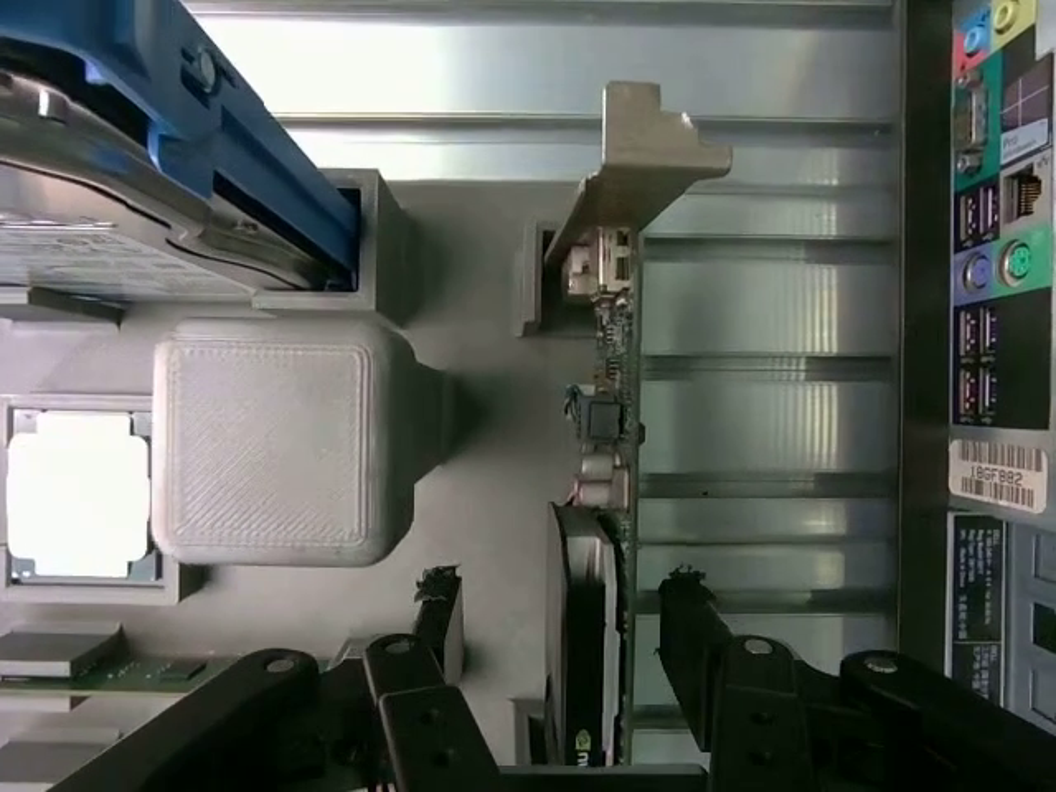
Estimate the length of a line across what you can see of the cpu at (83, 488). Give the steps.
Physical size: about 5.4 cm
Endpoints: (83, 411), (83, 583)
Size in pixels = 583 - 411 = 172 px
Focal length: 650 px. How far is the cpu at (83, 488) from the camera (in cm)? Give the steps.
Distance = focal length * physical size / size in pixels = 650 * 5.4 / 172 = 20.4 cm
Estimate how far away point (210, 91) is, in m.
0.09
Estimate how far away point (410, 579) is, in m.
0.21
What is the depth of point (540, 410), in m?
0.21
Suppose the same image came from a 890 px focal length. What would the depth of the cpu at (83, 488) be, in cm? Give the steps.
Distance = focal length * physical size / size in pixels = 890 * 5.4 / 172 = 27.9 cm
